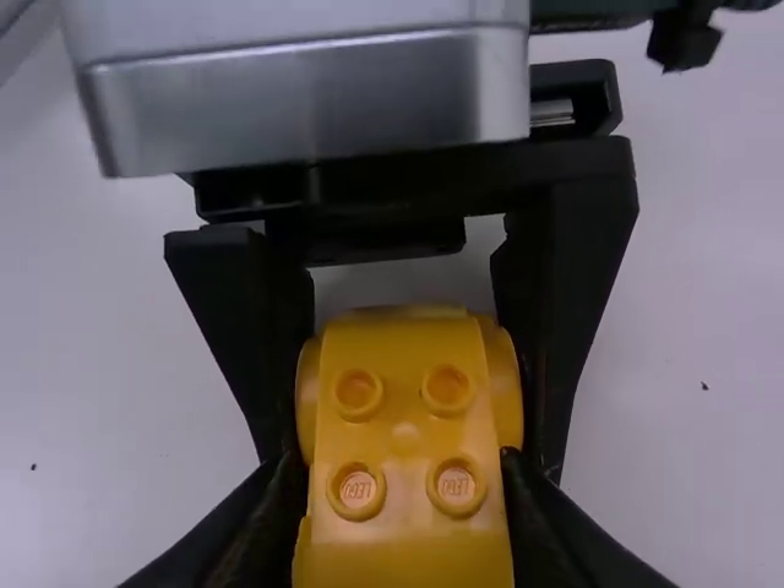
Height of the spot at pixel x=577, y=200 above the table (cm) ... 7
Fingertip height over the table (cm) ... 4
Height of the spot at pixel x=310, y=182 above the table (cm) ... 7
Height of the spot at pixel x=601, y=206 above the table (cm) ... 7
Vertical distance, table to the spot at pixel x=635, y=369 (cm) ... 0
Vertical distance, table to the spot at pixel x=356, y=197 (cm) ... 7
